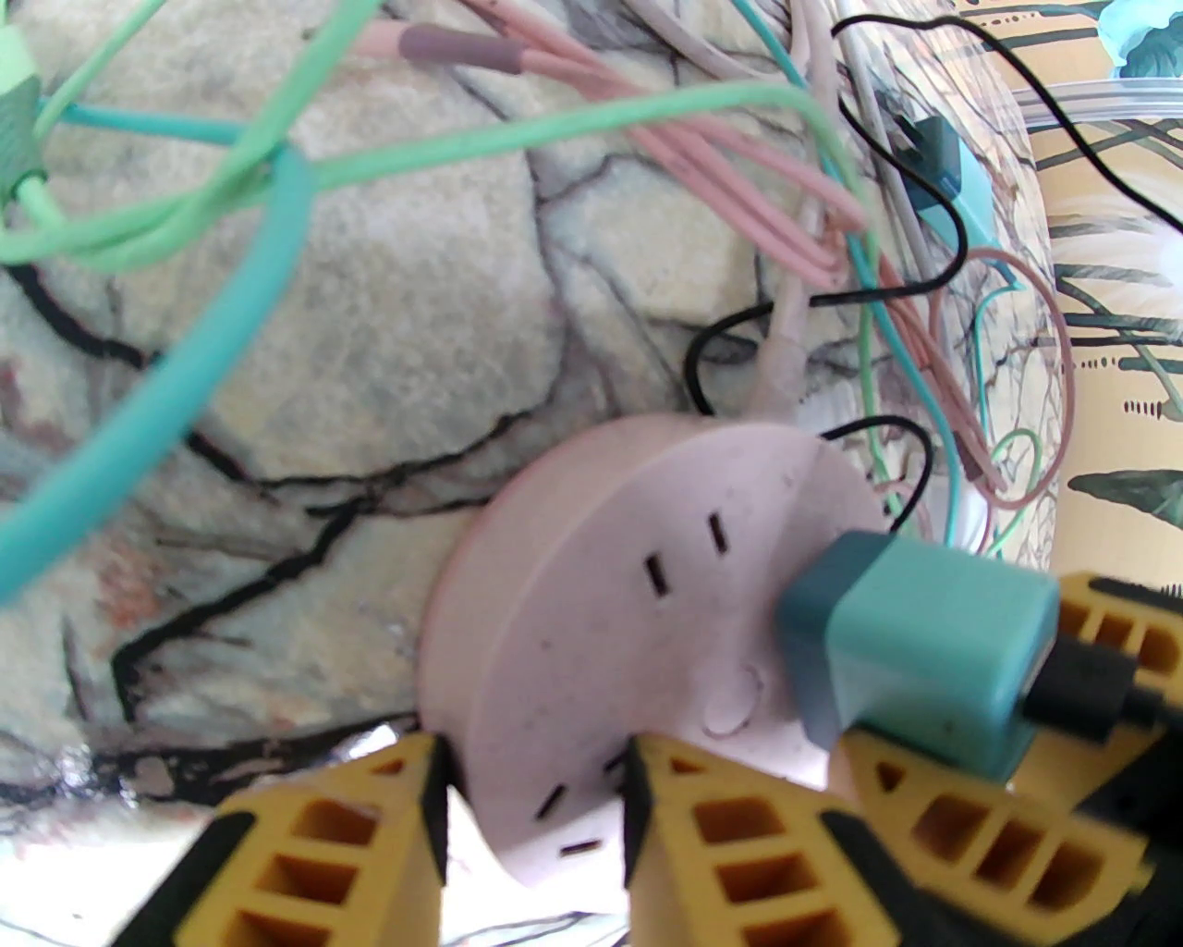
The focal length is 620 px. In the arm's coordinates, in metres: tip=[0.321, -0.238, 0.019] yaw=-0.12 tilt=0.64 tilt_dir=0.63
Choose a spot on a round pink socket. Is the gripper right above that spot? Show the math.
Round pink socket: at (593, 594)
Going straight down, the gripper lands at: (506, 740)
Offset right in the picture: about 0.008 m
Offset up in the picture: about 0.027 m
Picture right, in the arm's axes = (cos(yaw), sin(yaw)) = (cos(-0.12), sin(-0.12)) = (0.993, -0.120)
Picture up, in the arm's axes = (-sin(yaw), cos(yaw)) = (0.120, 0.993)
Move = offset right * picture right + offset up * picture up = 0.008 * (0.993, -0.120) + 0.027 * (0.120, 0.993) = (0.011, 0.026) m
New position = tip + move = (0.321, -0.238) + (0.011, 0.026) = (0.332, -0.212) m
Length of the move = sqrt(0.011^2 + 0.026^2) = 0.028 m
Lined up (within 0.02 m)? 0.028 >= 0.02, so no
